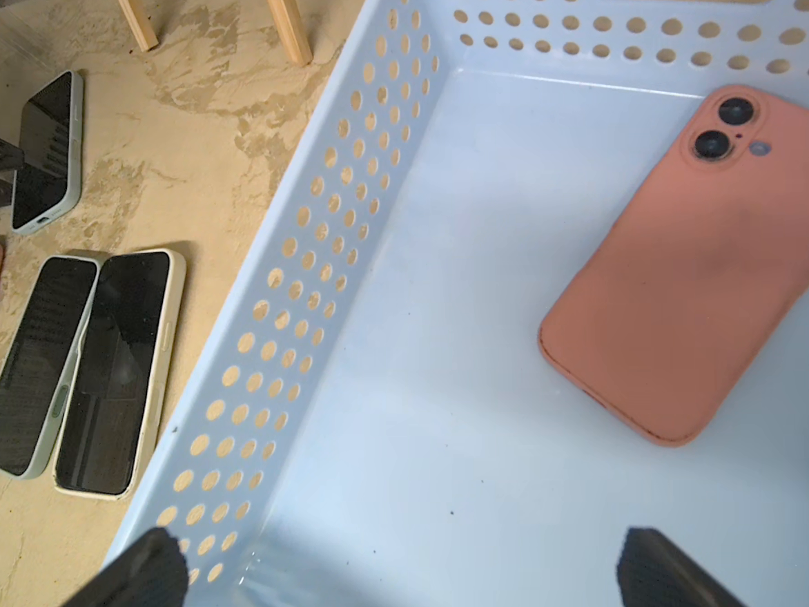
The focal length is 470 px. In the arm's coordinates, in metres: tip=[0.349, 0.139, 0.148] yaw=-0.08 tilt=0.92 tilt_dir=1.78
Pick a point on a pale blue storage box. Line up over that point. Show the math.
Pale blue storage box: at (319, 243)
Going straight down, the gripper lands at: (504, 531)
Gap right in the image ≈ -0.073 m
Gap up in the image ≈ 0.121 m
Image right, in the arm's axes = (cos(yaw), sin(yaw)) = (cos(-0.08), sin(-0.08)) = (0.997, -0.080)
Image up, in the arm's axes = (-sin(yaw), cos(yaw)) = (0.080, 0.997)
Move = gap right × image right + gap up × image up = -0.073 × (0.997, -0.080) + 0.121 × (0.080, 0.997) = (-0.063, 0.126) m
Target = tip + move = (0.349, 0.139) + (-0.063, 0.126) = (0.286, 0.265) m
Distance to move = √((-0.063)² + 0.126²) = 0.141 m
Already lined up (within 0.02 m)? 0.141 ≥ 0.02, so no
